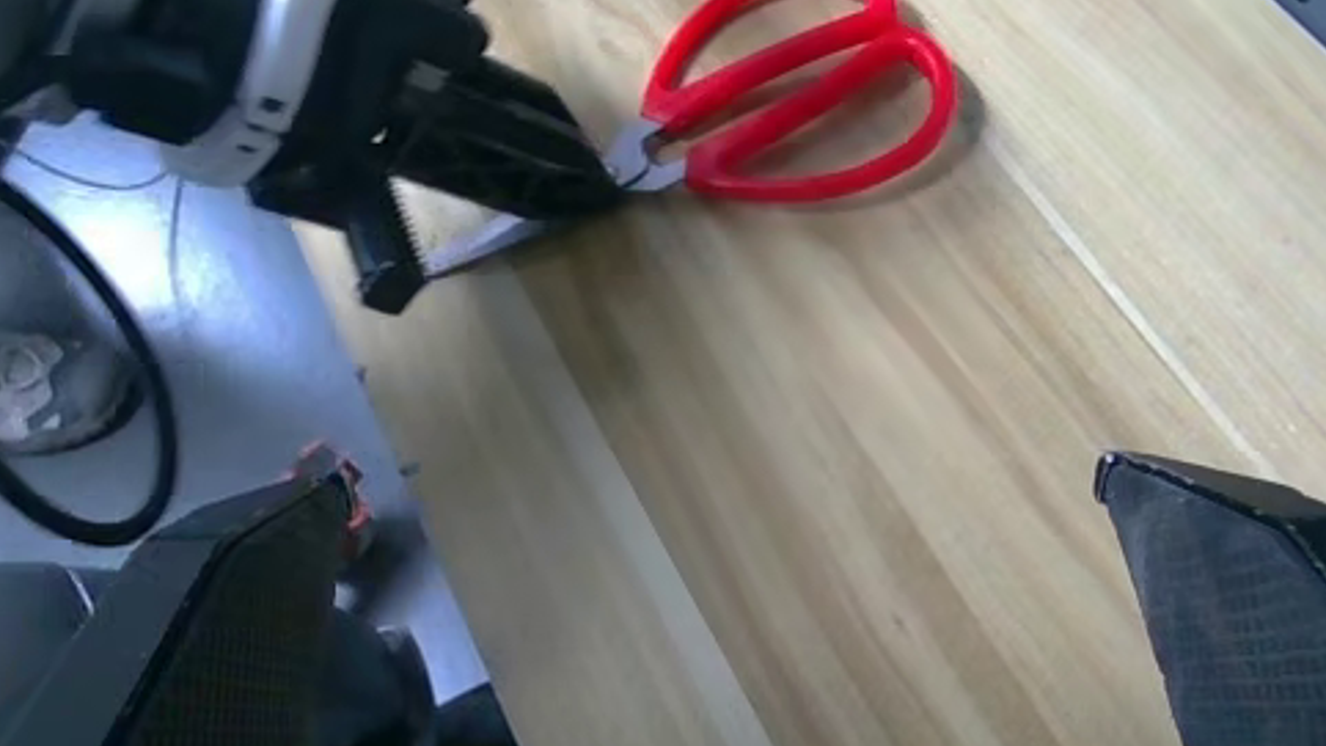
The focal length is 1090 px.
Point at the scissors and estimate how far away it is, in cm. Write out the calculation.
Position in the image: (678, 105)
Edges: (650, 78), (953, 78)
Size in pixels = 953 - 650 = 303 px
Actual size ≈ 8.9 cm
Depth = focal length * actual size / size in pixels = 1090 * 8.9 / 303 = 32.0 cm
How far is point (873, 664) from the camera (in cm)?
26.1
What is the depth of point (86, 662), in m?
0.069
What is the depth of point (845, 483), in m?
0.279
